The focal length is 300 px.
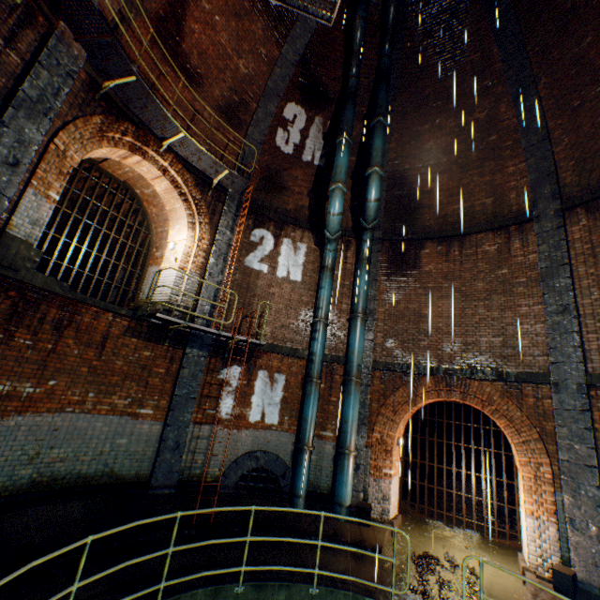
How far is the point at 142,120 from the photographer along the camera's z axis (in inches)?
325

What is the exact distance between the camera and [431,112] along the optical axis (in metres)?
11.5

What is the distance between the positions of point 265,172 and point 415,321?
7.86 m

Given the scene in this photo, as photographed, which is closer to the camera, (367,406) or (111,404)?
(111,404)

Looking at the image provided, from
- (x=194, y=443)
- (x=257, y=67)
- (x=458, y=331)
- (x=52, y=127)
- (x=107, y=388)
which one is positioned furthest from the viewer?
(x=257, y=67)

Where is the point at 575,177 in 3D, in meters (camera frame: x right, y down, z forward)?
(8.06, -3.58, 8.79)

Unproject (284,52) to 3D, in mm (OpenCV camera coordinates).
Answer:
(-553, -8826, 10719)

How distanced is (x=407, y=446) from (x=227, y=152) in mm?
14700

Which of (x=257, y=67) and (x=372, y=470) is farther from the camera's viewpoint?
(x=257, y=67)

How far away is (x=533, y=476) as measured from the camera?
24.8ft

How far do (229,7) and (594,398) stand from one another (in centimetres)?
1498

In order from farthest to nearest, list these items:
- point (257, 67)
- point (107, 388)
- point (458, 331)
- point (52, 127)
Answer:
point (257, 67), point (458, 331), point (107, 388), point (52, 127)

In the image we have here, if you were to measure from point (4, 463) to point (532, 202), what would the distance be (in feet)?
48.9

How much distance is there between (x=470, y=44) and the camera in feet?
33.8

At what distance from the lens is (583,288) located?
7.92 metres

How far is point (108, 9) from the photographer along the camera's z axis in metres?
7.00

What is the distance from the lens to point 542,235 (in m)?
8.91

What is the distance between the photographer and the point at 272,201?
457 inches

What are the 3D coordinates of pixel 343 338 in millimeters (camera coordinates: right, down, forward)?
(1559, 1391, 10727)

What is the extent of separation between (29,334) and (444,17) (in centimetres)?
1536

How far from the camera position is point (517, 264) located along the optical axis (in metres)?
9.32

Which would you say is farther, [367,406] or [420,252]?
[420,252]

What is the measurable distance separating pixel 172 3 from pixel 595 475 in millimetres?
15893
